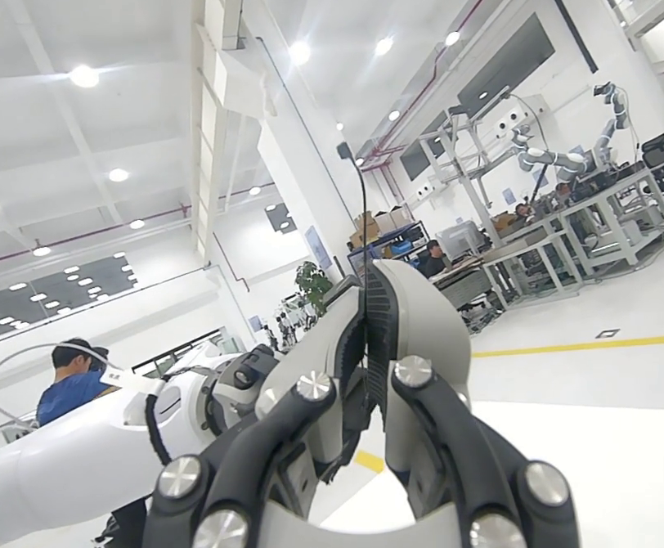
Query: What is the distance between the camera and pixel (628,340)? Don't use digits.
Result: Seven feet.
Query: Determine whether pixel (184,317) or pixel (537,327) is closer to the camera.
Result: Pixel (537,327).
Query: So which is further, pixel (456,282) or pixel (485,52)?
Result: Pixel (485,52).
Query: How far is pixel (456,282) away from pixel (475,157)? Don't use digits.
Result: Six feet.
Query: Find the depth of pixel (271,286). Don't use digits.
Result: Twenty-two feet.
Query: Would you say pixel (475,157) sits under 34 feet away from the camera? (yes/no)
Result: Yes.
Query: Let me check the distance from pixel (271,286) to pixel (184,317). Don't use digits.
Result: Five feet.
